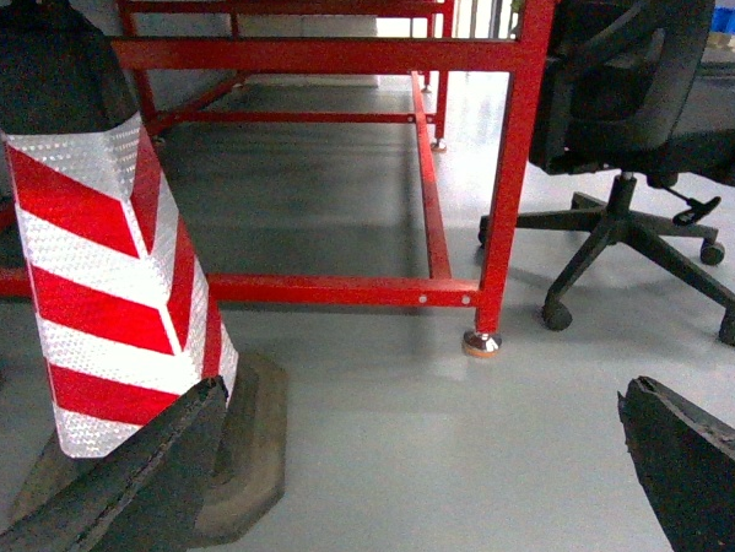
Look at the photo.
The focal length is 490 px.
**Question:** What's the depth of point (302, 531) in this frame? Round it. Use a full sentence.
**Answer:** Along the camera's viewing axis, point (302, 531) is 68 cm out.

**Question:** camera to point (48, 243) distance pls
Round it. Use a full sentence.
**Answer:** Point (48, 243) lies at roughly 54 cm from the camera.

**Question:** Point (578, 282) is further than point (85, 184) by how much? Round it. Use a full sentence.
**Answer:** In this image, point (578, 282) is behind point (85, 184) by roughly 70 cm.

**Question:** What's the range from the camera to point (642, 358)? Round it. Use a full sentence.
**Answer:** The estimated depth of point (642, 358) from the camera is 97 cm.

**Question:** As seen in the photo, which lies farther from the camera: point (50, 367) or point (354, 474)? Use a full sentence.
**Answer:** Out of point (50, 367) and point (354, 474), the one further from the camera is point (354, 474).

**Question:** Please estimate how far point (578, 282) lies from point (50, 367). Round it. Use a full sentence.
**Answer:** The estimated distance from point (50, 367) to point (578, 282) is 110 cm.

